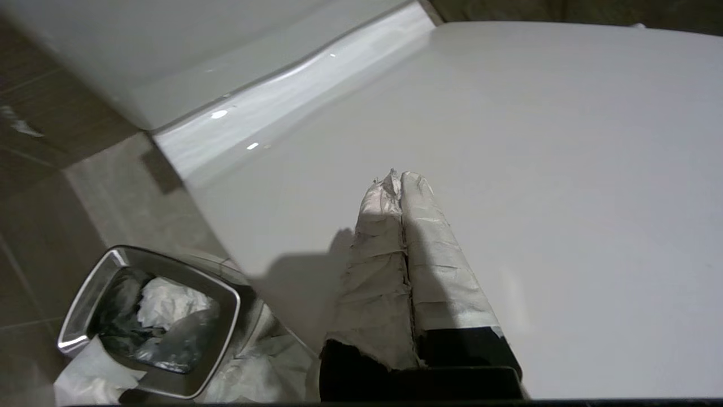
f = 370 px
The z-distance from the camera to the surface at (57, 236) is 69.1 cm.
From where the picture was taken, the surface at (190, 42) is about 33.6 cm away.
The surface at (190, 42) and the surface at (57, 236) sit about 58.8 cm from each other.
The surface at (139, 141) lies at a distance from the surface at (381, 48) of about 67.6 cm.
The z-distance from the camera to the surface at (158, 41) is 31.2 cm.
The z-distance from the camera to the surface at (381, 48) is 52.3 cm.
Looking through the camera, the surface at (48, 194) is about 73.8 cm away.
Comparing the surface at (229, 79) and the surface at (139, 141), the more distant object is the surface at (139, 141).
